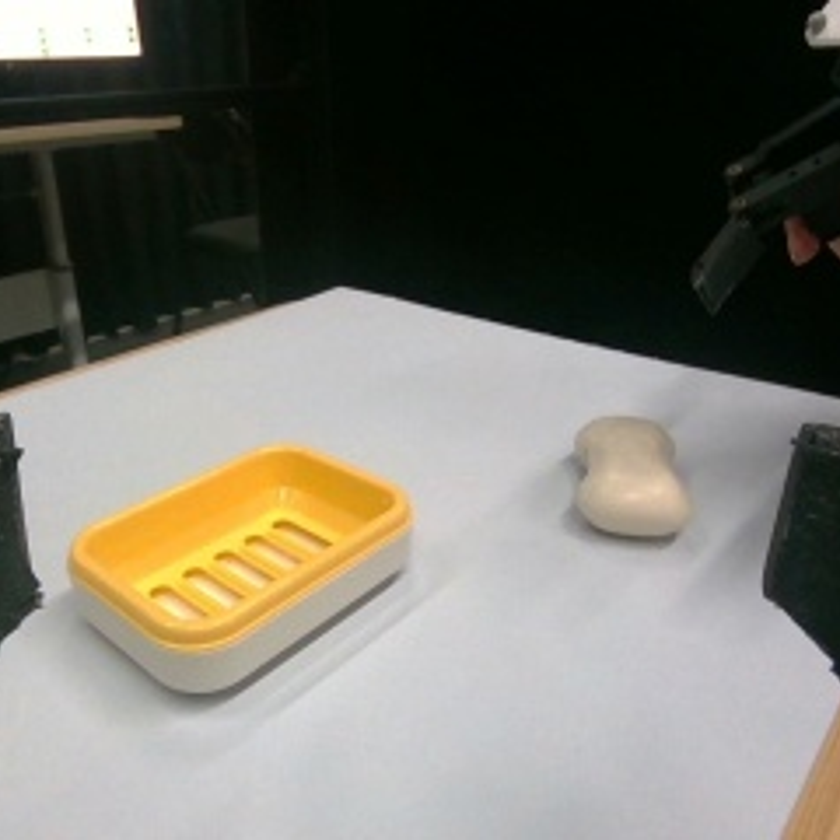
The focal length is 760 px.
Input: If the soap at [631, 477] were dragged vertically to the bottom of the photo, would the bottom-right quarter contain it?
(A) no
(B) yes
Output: B
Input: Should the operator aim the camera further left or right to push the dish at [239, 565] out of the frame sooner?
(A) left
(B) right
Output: B
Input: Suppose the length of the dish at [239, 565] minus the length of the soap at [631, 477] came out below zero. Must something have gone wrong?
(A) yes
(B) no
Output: A
